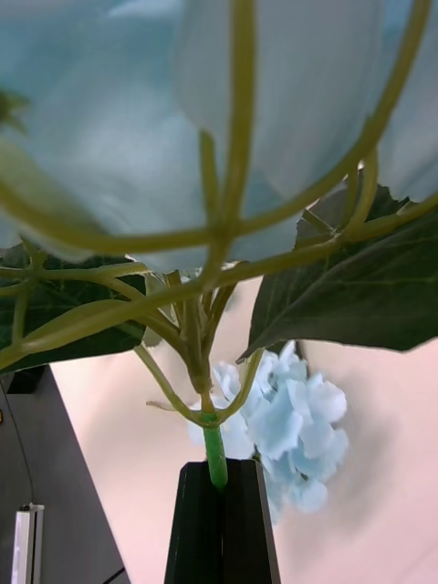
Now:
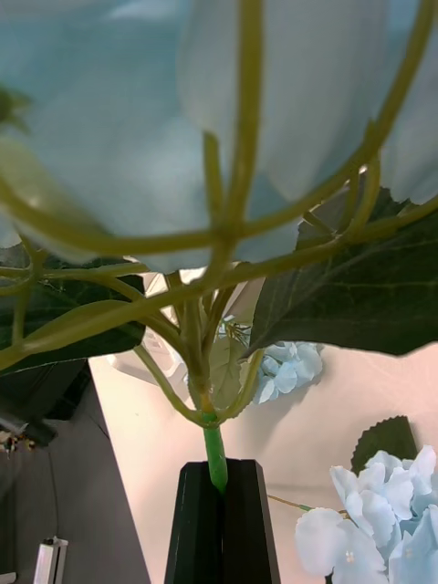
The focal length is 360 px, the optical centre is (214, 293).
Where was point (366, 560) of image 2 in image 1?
[237, 425]
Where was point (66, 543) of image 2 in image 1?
[42, 507]
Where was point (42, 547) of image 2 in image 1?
[19, 514]
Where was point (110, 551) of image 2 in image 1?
[85, 508]
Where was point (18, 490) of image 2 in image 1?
out of view
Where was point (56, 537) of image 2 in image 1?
[31, 503]
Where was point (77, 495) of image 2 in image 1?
[48, 463]
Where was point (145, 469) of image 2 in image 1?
[91, 410]
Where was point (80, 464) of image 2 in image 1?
[49, 433]
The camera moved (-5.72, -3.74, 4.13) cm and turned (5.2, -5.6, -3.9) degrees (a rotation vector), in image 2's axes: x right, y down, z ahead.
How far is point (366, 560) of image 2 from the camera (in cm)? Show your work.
Same point in image 1: (237, 425)
Lens distortion: too large to triangulate
Estimated depth ≈ 21.7 cm
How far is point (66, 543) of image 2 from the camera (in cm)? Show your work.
Same point in image 1: (42, 507)
Lens distortion: too large to triangulate
Estimated depth ≈ 201.5 cm
